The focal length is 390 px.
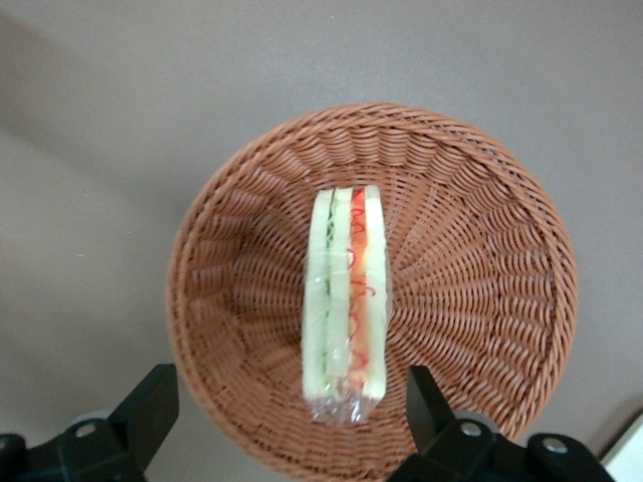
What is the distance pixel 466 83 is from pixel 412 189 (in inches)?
3.60

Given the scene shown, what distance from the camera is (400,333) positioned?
0.33 meters

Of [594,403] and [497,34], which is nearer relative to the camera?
[497,34]

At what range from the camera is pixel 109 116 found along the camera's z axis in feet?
1.03

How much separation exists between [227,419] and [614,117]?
38.3cm

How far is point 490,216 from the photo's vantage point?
0.29m

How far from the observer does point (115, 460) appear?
87mm

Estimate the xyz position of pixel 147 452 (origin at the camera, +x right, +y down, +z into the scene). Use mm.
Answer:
(-56, 66, 123)

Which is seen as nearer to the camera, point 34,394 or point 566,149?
point 566,149

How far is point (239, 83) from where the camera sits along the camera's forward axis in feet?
1.00

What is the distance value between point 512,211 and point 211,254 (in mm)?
222

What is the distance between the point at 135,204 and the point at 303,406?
0.22 meters

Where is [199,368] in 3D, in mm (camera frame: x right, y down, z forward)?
(-96, 94, 300)

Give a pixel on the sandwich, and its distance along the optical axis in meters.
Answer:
(347, 302), 0.228 meters

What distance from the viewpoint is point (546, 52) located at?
0.29m

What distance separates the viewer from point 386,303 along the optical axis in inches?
9.54

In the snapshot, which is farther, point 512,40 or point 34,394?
point 34,394

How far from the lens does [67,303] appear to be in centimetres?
34.4
